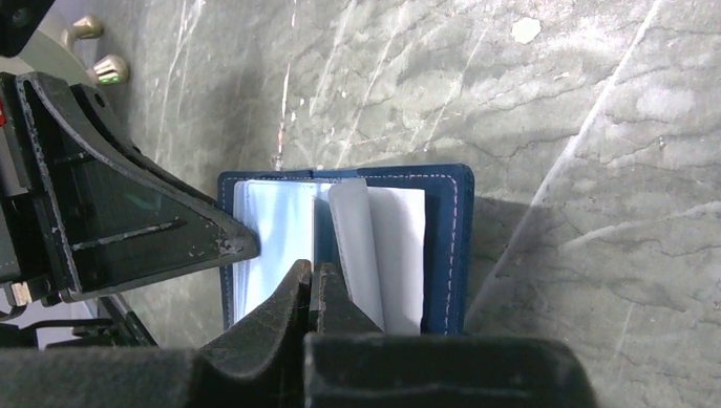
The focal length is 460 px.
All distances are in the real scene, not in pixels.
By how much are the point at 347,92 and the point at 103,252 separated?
0.430ft

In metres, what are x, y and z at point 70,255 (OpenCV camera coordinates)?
(-0.124, 0.022, 0.186)

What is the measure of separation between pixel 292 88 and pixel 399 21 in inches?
2.64

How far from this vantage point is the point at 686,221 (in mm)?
99

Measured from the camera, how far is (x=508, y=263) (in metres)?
0.13

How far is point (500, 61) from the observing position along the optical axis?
5.15 inches

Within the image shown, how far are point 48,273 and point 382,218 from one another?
5.93 inches

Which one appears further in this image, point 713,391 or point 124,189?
point 124,189

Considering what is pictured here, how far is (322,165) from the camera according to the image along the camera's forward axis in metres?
0.19

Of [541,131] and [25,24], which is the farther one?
[25,24]

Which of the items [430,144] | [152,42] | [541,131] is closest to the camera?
[541,131]

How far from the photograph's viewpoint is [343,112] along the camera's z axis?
182 millimetres

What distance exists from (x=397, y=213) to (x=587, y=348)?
2.39 inches

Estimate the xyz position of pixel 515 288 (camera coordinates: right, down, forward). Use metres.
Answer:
(0.043, 0.023, 0.127)

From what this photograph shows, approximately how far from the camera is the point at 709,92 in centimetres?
9.6

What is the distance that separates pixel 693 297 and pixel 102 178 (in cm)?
21.4

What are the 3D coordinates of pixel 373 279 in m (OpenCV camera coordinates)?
(0.004, 0.023, 0.139)

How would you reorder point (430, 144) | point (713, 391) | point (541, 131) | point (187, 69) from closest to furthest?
1. point (713, 391)
2. point (541, 131)
3. point (430, 144)
4. point (187, 69)

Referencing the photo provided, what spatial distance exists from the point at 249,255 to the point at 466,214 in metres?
0.12

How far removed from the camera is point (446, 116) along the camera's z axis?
0.474ft

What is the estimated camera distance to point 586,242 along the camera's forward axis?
114 millimetres

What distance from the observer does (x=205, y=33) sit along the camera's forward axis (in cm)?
28.1

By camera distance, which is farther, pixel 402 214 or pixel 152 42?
pixel 152 42
